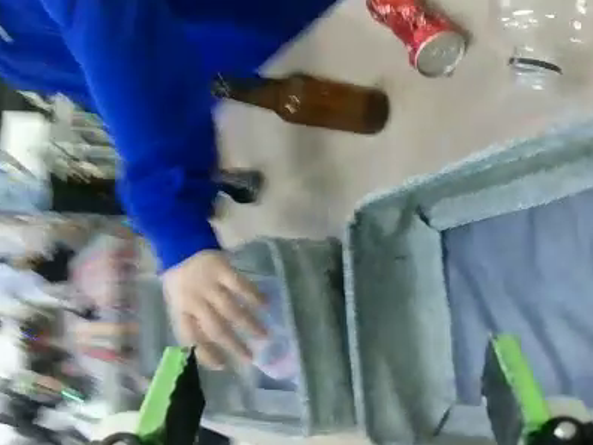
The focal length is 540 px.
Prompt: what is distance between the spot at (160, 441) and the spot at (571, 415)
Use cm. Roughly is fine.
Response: Going straight from the spot at (160, 441) to the spot at (571, 415) covers 9cm.

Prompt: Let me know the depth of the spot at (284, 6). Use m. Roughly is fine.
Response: Looking through the camera, the spot at (284, 6) is about 0.85m away.

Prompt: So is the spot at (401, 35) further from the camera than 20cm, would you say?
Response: yes

